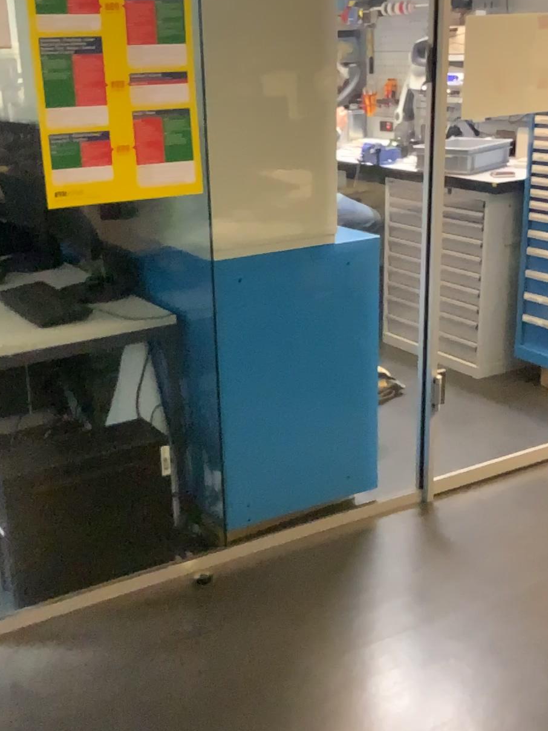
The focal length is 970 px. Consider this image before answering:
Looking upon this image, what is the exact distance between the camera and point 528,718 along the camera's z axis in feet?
7.33

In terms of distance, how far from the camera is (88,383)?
404 centimetres

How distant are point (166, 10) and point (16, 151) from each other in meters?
0.52

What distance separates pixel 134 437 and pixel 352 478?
79 cm

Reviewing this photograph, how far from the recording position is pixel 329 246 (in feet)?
9.58

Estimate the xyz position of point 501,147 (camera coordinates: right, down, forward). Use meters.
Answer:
(0.99, -0.95, 4.26)

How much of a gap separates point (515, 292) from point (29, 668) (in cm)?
277

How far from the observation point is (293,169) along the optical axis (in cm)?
276

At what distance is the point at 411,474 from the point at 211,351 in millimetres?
993

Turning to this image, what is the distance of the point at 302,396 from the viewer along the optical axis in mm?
2998

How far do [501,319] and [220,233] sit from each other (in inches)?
80.9

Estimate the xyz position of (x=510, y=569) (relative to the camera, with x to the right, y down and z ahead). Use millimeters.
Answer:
(694, 597, 2862)

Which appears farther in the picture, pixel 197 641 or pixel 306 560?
pixel 306 560

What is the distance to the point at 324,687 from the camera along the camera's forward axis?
7.73 feet

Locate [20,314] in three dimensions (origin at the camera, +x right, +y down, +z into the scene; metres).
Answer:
(-0.78, -0.15, 2.97)

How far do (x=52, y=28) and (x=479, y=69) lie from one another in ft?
4.50

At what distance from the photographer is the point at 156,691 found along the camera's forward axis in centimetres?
236

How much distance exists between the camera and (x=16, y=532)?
8.73ft

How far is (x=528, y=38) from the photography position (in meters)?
3.08
